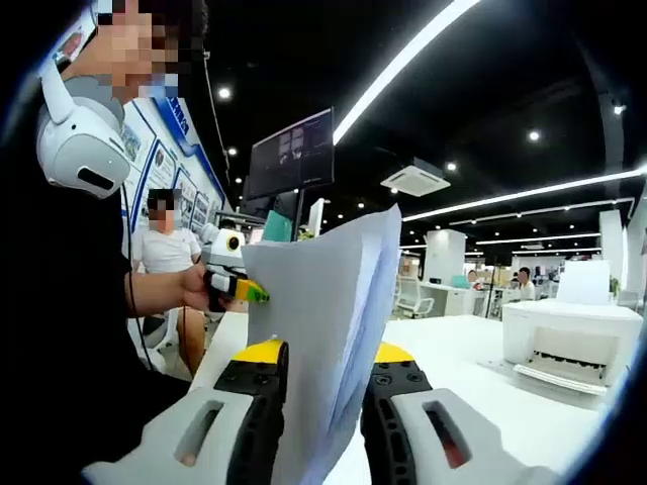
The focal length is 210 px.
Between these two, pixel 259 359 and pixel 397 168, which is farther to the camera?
pixel 397 168

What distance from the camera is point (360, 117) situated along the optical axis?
207.1cm

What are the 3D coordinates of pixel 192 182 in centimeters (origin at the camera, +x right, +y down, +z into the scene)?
(-203.6, -99.3, 278.5)

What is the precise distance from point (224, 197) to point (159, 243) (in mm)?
4636

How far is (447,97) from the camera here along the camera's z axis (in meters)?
1.673

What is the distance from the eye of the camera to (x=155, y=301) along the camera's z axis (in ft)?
0.967

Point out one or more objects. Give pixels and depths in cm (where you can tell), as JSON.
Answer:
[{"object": "white printer", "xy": [570, 338]}, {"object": "seated person", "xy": [166, 254], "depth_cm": 105.9}]

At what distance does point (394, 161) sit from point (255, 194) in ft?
9.502

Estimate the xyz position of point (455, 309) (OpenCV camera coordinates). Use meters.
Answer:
(2.230, 1.077, 2.955)

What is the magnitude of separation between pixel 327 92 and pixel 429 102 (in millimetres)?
1241

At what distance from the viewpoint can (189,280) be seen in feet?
1.026

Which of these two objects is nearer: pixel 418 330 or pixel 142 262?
pixel 418 330

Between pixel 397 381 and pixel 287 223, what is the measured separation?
100.0 centimetres

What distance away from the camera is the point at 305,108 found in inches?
95.95

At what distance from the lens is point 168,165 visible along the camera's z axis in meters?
1.831

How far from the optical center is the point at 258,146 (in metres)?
1.116

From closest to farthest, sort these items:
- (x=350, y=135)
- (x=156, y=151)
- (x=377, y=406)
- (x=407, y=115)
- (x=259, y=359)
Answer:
(x=377, y=406) → (x=259, y=359) → (x=156, y=151) → (x=407, y=115) → (x=350, y=135)

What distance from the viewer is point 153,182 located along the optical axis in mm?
1577
